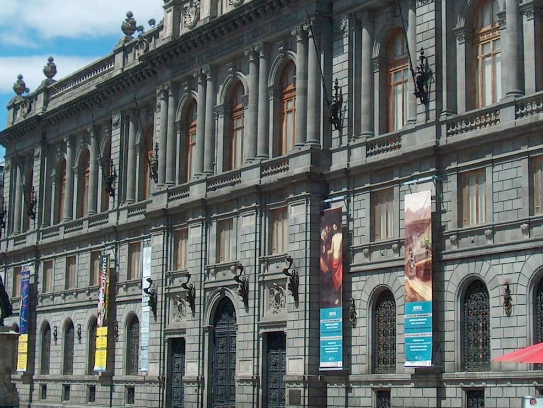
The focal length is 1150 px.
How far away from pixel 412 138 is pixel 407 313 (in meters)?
5.92

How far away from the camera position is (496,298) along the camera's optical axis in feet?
116

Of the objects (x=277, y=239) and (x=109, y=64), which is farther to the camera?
(x=109, y=64)

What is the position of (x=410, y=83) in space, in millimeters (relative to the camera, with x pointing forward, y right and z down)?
(40213, 4880, -4244)

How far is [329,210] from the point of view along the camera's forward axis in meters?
42.2

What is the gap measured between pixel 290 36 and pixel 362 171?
7677mm

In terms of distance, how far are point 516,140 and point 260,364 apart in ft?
49.7

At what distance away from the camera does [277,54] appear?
153 feet

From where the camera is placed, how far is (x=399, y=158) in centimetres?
3919

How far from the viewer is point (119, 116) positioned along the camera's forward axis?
5971 cm

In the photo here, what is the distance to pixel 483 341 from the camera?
36030 mm

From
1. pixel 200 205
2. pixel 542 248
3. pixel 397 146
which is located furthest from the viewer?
pixel 200 205

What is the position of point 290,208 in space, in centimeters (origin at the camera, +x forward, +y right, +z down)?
(4381, 72, 17)

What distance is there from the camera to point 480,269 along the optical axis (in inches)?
1415

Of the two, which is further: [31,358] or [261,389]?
[31,358]

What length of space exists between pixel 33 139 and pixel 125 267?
50.6 ft

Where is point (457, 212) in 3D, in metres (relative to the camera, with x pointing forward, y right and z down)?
(37.12, 6.04, 0.29)

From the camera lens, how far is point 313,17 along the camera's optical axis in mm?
43911

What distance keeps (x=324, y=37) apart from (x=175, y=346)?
52.4 feet

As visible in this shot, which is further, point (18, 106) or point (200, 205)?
point (18, 106)

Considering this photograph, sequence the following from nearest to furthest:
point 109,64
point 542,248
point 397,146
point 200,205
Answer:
point 542,248, point 397,146, point 200,205, point 109,64

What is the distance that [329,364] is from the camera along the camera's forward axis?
136 feet

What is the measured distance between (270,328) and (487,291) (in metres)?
11.2
